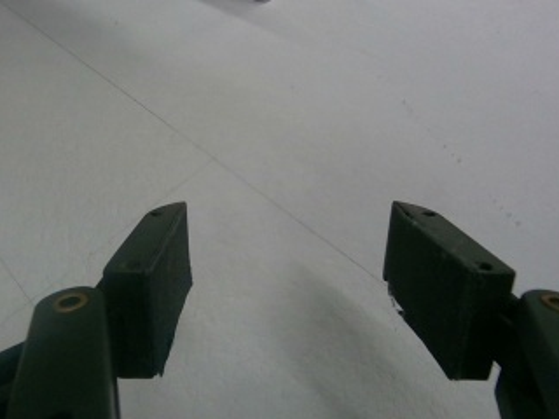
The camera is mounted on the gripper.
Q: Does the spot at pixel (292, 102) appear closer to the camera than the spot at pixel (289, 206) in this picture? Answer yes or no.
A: No.
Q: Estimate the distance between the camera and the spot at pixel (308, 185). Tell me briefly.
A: That's 6.5 inches.
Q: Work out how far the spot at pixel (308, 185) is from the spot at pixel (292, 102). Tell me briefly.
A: That's roughly 2.1 inches.
